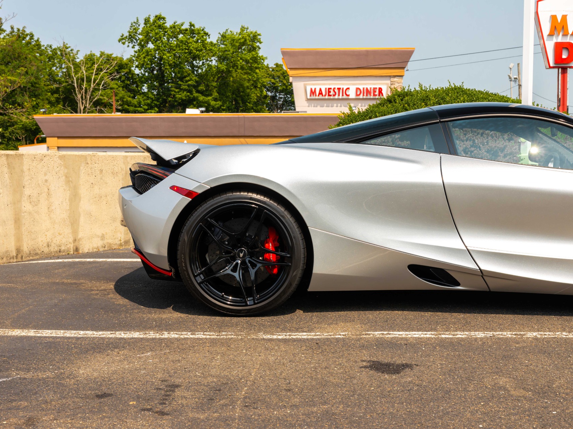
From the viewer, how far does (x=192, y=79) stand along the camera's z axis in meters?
60.7

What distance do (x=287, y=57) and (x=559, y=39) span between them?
20139 mm

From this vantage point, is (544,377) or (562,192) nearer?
(544,377)

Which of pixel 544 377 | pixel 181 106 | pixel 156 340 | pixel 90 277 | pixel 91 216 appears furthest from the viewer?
pixel 181 106

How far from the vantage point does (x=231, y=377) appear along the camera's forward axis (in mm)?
2596

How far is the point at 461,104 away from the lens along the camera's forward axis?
3.84 metres

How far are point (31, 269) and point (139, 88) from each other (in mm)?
59983

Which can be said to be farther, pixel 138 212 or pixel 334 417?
pixel 138 212

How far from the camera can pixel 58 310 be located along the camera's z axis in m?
3.80

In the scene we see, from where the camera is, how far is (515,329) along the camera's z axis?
130 inches

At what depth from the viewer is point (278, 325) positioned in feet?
11.2

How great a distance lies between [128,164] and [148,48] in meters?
57.6

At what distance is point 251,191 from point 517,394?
1.87 meters

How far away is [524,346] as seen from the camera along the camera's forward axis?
2.99 m

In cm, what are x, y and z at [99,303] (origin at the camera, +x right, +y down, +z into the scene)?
(-132, 63, 398)

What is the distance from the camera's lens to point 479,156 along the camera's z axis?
345 centimetres

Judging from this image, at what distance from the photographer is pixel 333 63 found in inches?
1276

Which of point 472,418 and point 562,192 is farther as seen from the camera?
point 562,192

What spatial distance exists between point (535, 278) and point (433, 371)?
1.12 metres

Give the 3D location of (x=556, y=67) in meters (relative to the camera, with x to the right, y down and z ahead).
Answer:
(6.82, -3.71, 14.14)

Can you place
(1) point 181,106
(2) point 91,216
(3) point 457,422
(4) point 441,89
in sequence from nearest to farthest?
(3) point 457,422
(2) point 91,216
(4) point 441,89
(1) point 181,106

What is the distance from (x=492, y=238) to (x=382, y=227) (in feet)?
2.17

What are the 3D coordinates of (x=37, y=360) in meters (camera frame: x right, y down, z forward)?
(-1.25, 0.74, 2.84)
